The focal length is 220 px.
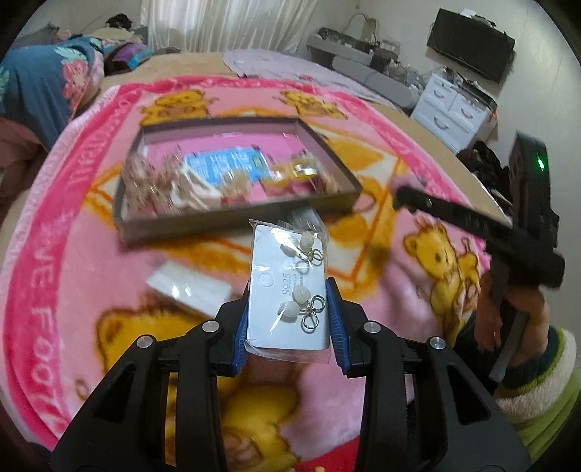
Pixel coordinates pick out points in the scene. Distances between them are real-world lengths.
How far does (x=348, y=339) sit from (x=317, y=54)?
10.406 ft

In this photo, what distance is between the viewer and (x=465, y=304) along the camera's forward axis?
0.246 m

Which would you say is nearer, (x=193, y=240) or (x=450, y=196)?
(x=193, y=240)

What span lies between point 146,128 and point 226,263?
0.287 m

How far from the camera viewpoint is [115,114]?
0.367m

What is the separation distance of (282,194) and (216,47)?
2.615 meters

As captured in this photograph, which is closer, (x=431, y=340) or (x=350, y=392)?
(x=431, y=340)

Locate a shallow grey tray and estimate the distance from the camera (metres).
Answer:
[232,218], 0.227 metres

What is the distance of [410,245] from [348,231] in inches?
3.95

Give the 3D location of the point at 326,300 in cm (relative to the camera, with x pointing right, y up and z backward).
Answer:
(1.8, -3.3, -10.4)

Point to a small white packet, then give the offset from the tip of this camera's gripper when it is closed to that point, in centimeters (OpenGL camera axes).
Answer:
(189, 287), offset (-8.4, -1.2, -4.0)

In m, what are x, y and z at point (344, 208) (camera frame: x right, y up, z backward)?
(0.074, 0.031, -0.298)

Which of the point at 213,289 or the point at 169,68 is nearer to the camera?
the point at 213,289

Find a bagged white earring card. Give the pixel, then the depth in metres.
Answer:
(287, 291), 0.103 metres

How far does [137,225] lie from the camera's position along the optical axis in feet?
0.595

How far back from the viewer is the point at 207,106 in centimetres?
44.7

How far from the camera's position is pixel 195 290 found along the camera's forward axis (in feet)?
0.556

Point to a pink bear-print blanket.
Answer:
(90, 261)

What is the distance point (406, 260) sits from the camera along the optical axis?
26.6 cm

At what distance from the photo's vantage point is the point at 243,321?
85 millimetres

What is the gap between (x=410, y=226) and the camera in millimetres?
315
